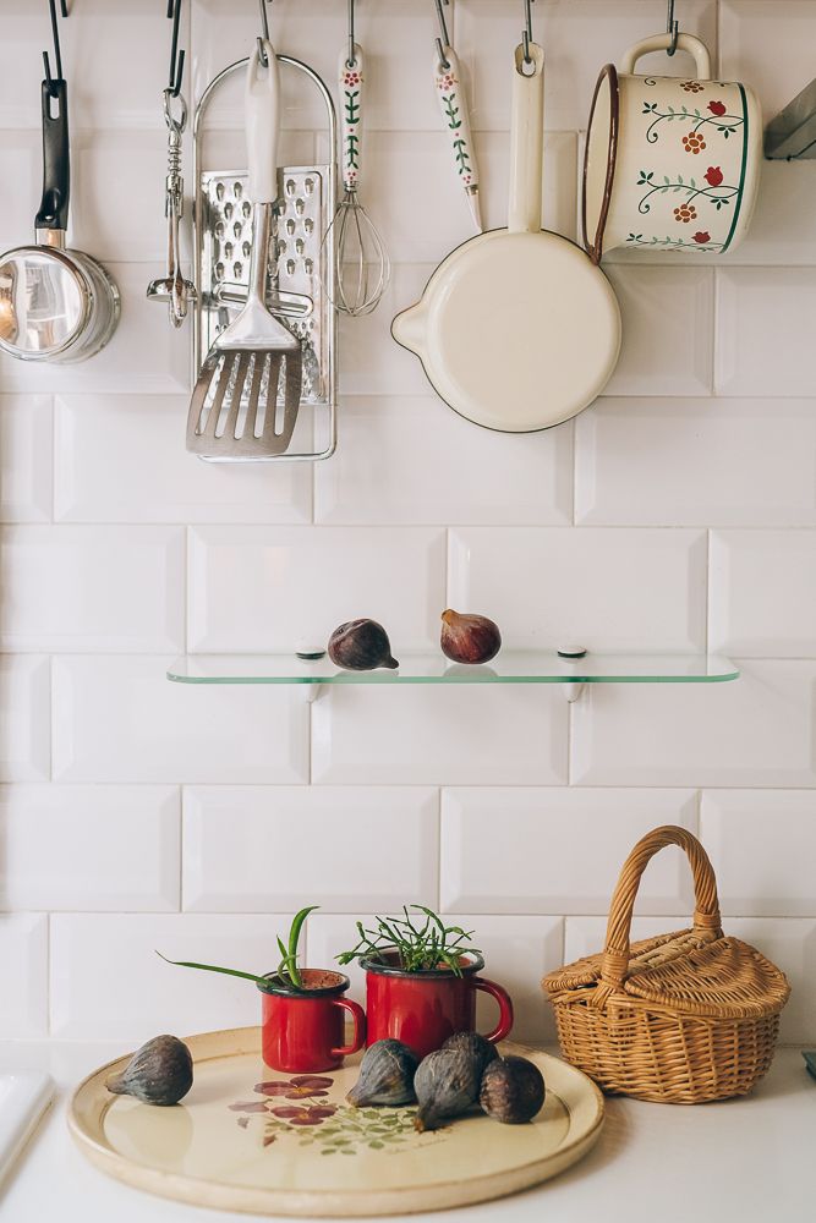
camera to the enamel cup at <671, 157> distance pls
No need to be exact.

1.3 meters

Point <634, 51> is less than 0.5 meters from camera, true?

No

the depth at the spatula with holes? No need to be exact.

1.3 meters

What's the range from the camera to point <337, 175>? No need to be exact.

1.4 meters

Please tell me whether point <759, 423> or the round ceramic tray is farther from the camera.

Point <759, 423>

Estimate the distance between the camera and the wicker basket. No need to be exact.

1.3 meters

How far is the cream enamel saucepan from me, looking through this camera? No need to be exact.

1.3 meters

Please report the distance between the lens and point <797, 624>. No need to be exact.

1.4 meters

